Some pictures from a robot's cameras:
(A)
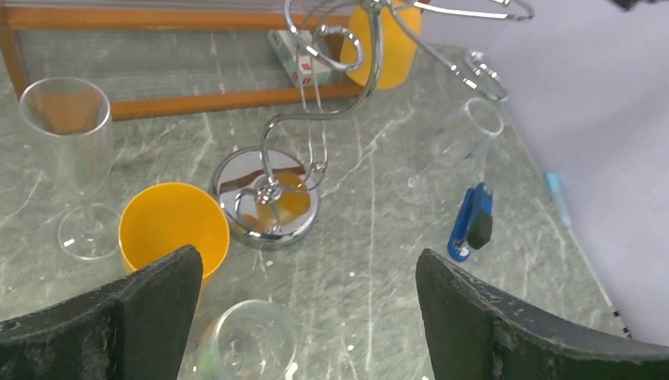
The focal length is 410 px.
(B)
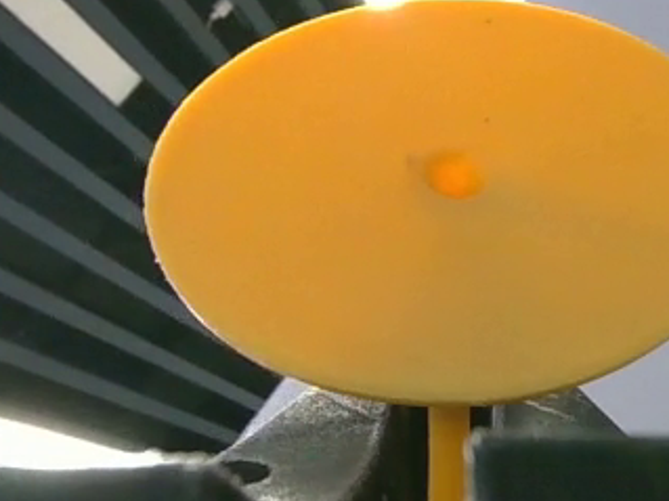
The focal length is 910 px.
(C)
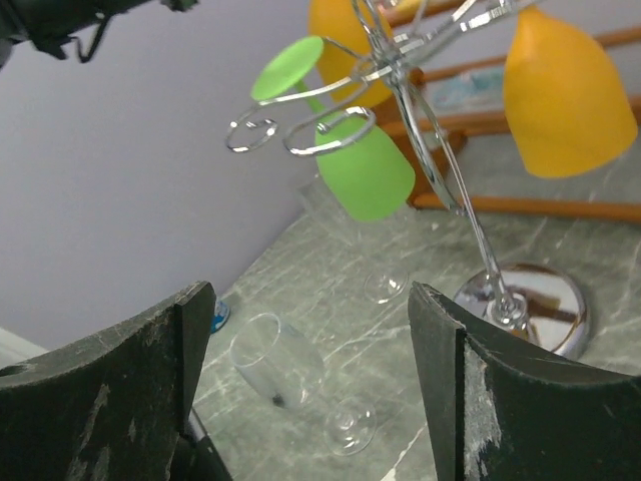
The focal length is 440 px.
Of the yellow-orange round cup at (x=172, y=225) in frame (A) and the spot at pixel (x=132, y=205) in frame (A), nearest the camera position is the spot at pixel (x=132, y=205) in frame (A).
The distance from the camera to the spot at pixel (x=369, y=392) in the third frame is fifty-one centimetres.
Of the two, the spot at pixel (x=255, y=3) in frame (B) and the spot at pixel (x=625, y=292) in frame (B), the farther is the spot at pixel (x=255, y=3) in frame (B).
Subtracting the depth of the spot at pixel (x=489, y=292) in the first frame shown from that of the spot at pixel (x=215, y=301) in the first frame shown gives thirty-five centimetres.
